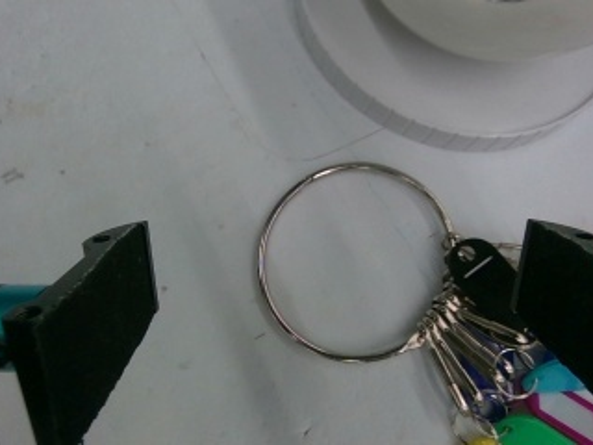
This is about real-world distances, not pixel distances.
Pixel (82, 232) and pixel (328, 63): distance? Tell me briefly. The estimated distance from pixel (328, 63) to pixel (82, 232) is 5.2 in.
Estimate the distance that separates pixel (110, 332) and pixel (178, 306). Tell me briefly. Straight-line distance, pixel (110, 332) to pixel (178, 306): 3.6 in.
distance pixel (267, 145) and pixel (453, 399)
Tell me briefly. Straight-line distance, pixel (267, 145) to pixel (453, 399): 5.2 in.
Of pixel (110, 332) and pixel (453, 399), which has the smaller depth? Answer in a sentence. Measured from the camera, the closer of pixel (110, 332) and pixel (453, 399) is pixel (110, 332).
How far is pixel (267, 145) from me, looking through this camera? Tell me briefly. Pixel (267, 145) appears at a camera distance of 7.2 in.
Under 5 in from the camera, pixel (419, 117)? No.
